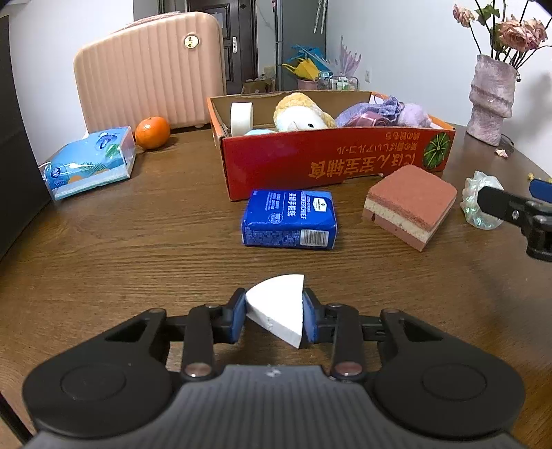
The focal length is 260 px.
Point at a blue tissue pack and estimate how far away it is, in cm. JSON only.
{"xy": [286, 219], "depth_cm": 20.0}
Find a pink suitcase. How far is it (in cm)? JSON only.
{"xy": [161, 64], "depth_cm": 36.0}
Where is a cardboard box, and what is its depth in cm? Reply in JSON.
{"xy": [299, 159], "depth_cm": 25.3}
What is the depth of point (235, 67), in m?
3.90
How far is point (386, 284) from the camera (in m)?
0.18
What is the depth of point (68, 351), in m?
0.05
